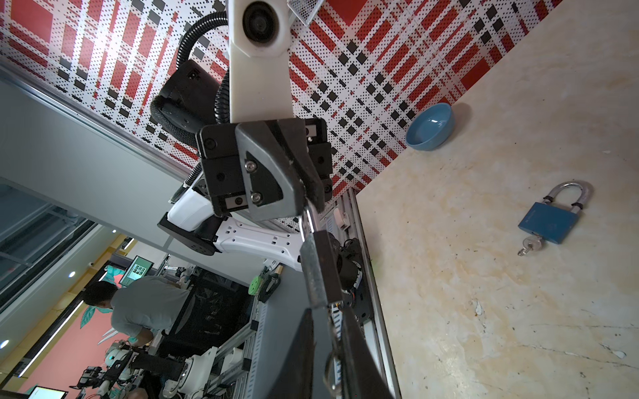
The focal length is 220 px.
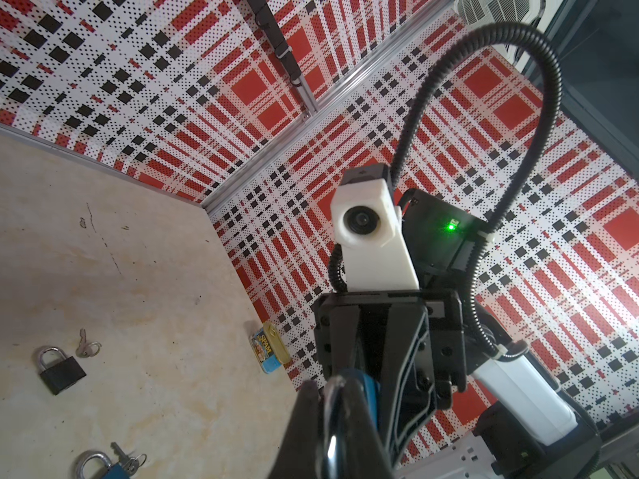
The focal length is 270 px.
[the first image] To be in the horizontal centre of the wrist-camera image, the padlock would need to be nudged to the left.
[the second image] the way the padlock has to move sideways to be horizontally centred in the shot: right.
